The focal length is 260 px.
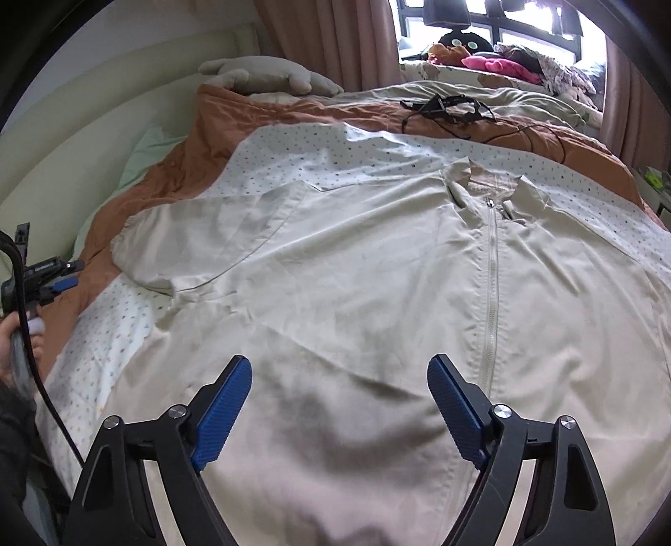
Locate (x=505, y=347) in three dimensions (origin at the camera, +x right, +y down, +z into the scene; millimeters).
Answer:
(153, 53, 198)

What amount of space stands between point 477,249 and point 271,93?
0.86 metres

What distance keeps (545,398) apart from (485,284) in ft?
0.45

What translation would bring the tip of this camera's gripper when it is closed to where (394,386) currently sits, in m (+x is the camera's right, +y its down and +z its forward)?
(0.044, 0.042, 0.067)

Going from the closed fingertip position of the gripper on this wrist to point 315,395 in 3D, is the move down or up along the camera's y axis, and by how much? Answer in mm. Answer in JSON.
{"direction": "down", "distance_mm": 49}

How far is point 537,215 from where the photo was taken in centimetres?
30.9

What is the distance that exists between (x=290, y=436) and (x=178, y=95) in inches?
51.40

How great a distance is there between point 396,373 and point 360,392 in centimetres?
3.5

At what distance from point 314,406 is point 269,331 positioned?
3.58 inches

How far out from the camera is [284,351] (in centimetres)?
23.1

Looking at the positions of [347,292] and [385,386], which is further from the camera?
[347,292]

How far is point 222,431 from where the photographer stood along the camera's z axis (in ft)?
0.25

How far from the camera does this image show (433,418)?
0.560 ft

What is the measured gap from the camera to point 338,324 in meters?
0.25

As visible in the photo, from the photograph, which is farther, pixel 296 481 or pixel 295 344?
pixel 295 344

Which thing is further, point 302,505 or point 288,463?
point 288,463

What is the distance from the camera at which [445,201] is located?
13.76 inches

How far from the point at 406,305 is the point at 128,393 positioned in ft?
1.05

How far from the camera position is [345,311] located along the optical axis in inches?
10.04

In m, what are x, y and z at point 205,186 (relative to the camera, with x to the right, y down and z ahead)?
(-0.343, -0.265, 0.569)

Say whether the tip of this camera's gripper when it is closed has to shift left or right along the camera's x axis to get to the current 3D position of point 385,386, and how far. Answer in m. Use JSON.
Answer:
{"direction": "right", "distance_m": 0.037}

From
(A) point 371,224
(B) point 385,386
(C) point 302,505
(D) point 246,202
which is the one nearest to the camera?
(C) point 302,505

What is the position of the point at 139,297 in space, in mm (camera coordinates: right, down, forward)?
(-313, 12, 323)

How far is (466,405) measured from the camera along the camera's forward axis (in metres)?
0.07

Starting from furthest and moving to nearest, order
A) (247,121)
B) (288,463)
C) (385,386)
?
(247,121), (385,386), (288,463)

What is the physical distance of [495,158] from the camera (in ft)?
1.36

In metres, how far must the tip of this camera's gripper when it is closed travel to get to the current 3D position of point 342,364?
0.09
